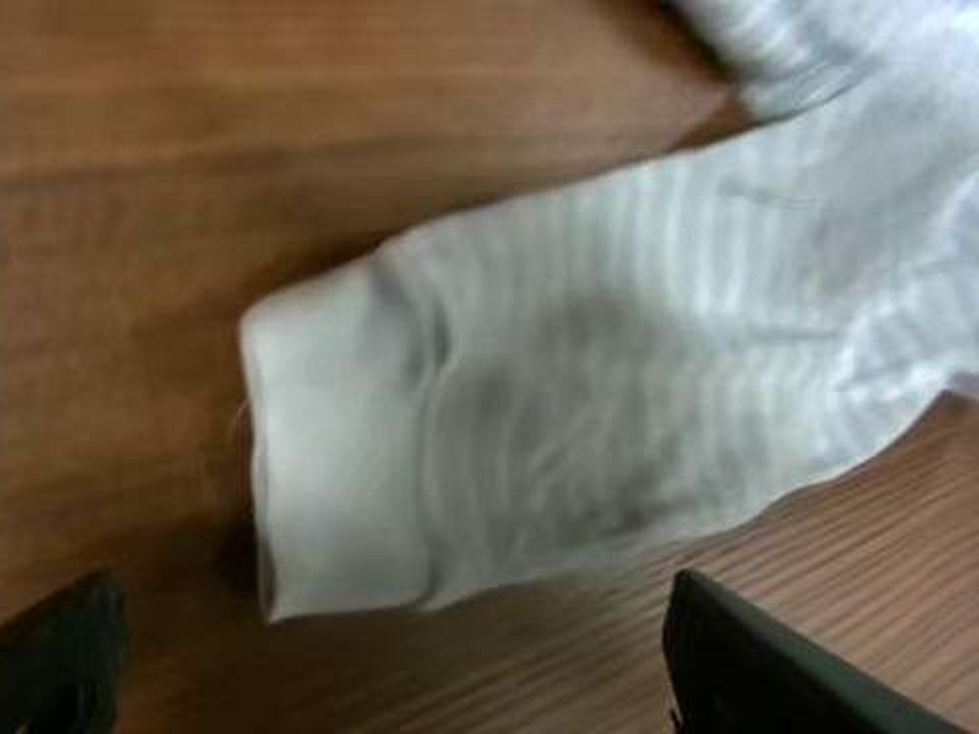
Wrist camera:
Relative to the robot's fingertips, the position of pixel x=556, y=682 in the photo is lower.
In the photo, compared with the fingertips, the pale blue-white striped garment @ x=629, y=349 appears higher.
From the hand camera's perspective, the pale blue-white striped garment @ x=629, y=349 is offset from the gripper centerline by 0.002 m up.
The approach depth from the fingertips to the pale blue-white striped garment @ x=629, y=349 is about 0.083 m.
